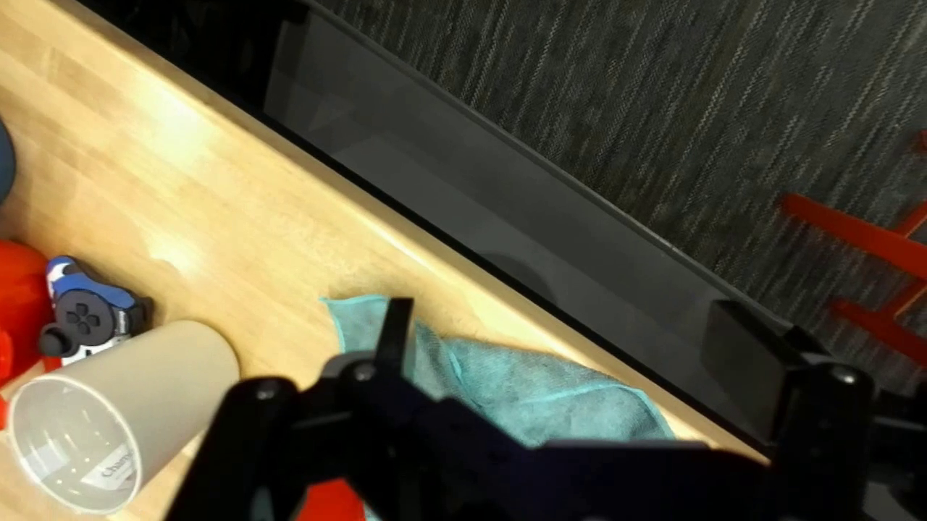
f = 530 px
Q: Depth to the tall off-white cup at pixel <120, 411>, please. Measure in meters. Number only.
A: 0.318
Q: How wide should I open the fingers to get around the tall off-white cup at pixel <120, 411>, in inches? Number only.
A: 3.3
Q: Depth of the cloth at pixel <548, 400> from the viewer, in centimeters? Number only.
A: 37.8
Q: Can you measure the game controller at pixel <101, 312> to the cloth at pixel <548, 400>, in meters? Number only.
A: 0.339
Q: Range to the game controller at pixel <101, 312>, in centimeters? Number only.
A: 40.0
